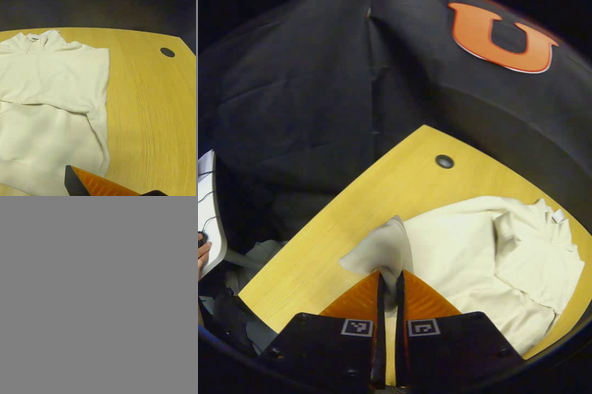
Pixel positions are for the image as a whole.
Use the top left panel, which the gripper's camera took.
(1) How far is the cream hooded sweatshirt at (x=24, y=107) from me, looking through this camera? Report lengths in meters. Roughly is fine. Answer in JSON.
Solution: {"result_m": 0.31}
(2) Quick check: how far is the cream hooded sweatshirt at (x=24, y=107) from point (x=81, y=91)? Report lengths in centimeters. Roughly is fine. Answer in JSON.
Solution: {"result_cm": 13}
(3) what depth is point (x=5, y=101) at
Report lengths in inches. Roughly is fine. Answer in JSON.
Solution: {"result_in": 13}
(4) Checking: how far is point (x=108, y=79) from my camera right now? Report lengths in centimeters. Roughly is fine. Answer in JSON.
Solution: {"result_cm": 40}
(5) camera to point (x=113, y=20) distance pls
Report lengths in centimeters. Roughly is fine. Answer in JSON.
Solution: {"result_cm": 58}
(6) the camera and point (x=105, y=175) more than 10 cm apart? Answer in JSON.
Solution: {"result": true}
